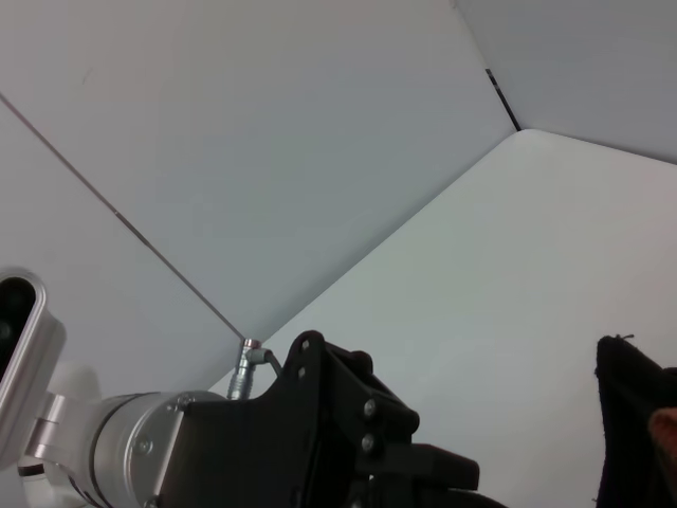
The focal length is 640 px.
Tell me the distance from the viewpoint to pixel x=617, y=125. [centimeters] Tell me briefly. I'd estimate 60.8 centimeters.
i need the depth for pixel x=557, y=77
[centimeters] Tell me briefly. Roughly 63.9 centimeters.
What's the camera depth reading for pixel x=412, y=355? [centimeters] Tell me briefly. That's 57.2 centimeters.
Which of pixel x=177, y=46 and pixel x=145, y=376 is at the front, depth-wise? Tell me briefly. Pixel x=177, y=46.
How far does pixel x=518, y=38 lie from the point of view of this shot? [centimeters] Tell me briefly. I'd say 65.4 centimeters.
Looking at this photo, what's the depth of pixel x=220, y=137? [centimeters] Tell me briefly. I'd say 66.9 centimeters.
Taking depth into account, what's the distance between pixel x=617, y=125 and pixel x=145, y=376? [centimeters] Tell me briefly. Somewhere around 55.9 centimeters.
